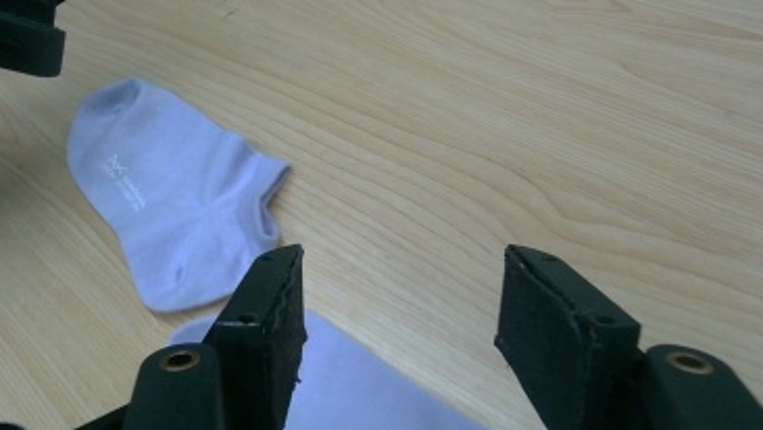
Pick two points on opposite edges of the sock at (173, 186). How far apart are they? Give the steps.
Real size ≈ 8.4 cm
Opposite edges: (108, 223), (247, 146)
Apparent size = √((247 - 108)² + (223 - 146)²) = 159 px
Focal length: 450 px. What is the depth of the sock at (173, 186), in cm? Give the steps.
Distance from the camera = focal length · real size / apparent size = 450 · 8.4 / 159 = 23.8 cm
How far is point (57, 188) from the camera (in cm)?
26.5
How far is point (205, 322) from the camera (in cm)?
20.1
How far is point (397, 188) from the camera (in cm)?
22.4
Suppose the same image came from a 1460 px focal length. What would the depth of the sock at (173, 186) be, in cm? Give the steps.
Distance from the camera = focal length · real size / apparent size = 1460 · 8.4 / 159 = 77.1 cm
